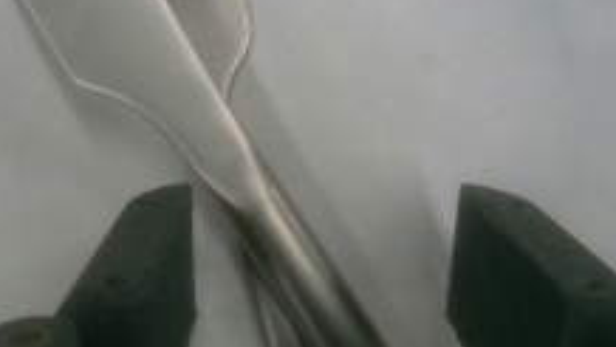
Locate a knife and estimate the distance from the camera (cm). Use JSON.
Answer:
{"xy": [137, 63], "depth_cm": 10.3}

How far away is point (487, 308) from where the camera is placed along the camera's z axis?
84mm

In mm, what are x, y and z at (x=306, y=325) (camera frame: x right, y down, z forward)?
(0, 27, 109)

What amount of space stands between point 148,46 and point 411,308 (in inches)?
2.68

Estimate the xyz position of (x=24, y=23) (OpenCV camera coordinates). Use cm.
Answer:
(-5.6, -2.9, 11.7)

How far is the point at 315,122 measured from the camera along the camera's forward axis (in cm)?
11.9

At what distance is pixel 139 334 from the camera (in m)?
0.067

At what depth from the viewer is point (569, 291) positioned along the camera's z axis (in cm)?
6.8

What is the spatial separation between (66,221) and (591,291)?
0.091 metres

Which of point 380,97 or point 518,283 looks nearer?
point 518,283

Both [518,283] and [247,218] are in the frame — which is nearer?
[518,283]

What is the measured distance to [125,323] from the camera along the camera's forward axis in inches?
2.60

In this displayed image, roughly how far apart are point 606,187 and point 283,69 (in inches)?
2.58

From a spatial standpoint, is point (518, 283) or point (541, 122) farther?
point (541, 122)

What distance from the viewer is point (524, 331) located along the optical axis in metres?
0.076

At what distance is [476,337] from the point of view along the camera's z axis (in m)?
0.087

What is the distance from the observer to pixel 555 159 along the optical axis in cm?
12.1

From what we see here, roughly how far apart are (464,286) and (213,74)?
0.060 meters
